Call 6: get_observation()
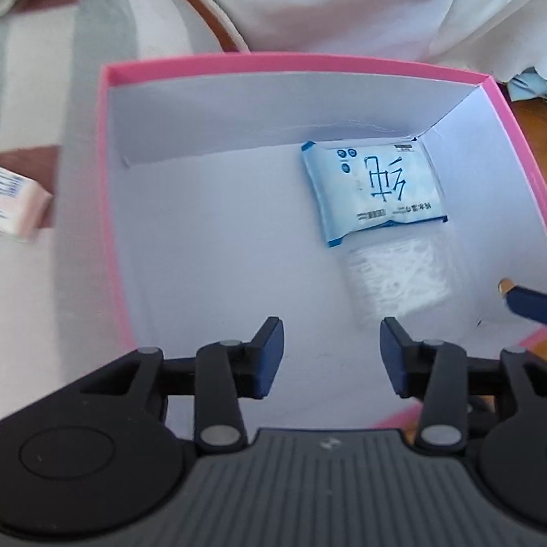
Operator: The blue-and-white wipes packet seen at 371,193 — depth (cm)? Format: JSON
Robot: {"estimate_cm": 29.2}
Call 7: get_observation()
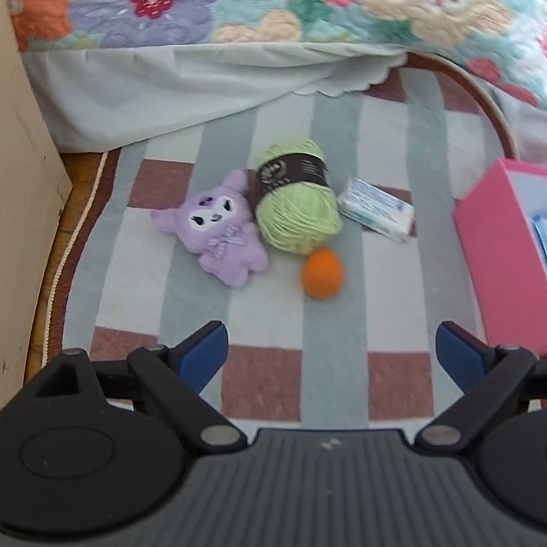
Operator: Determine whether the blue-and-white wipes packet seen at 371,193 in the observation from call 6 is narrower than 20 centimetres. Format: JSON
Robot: {"estimate": true}
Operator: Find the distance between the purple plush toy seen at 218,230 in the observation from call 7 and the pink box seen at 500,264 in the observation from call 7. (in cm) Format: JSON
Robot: {"estimate_cm": 28.8}
